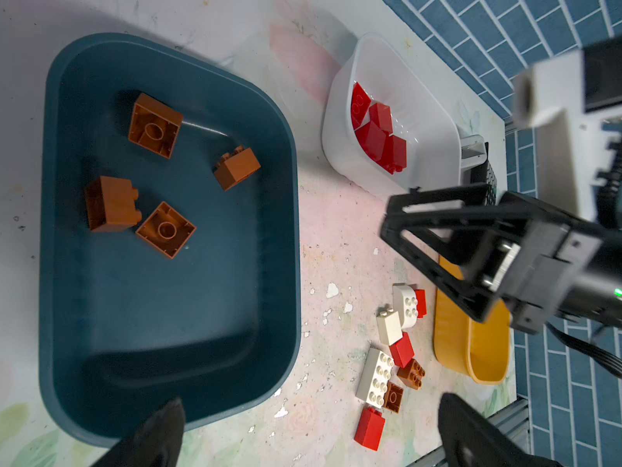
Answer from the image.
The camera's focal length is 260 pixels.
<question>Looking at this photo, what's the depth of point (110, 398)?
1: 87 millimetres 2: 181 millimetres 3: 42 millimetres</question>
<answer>2</answer>
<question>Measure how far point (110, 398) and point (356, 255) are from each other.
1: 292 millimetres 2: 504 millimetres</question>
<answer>1</answer>
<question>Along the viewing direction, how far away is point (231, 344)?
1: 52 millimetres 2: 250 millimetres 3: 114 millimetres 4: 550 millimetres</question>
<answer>2</answer>
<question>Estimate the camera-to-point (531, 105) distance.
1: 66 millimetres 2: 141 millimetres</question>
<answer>2</answer>
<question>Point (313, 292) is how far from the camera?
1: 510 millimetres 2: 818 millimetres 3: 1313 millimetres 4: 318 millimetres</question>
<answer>4</answer>
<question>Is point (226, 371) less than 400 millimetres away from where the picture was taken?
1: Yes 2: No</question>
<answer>1</answer>
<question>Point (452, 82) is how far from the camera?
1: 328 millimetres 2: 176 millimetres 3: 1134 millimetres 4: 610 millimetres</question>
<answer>4</answer>
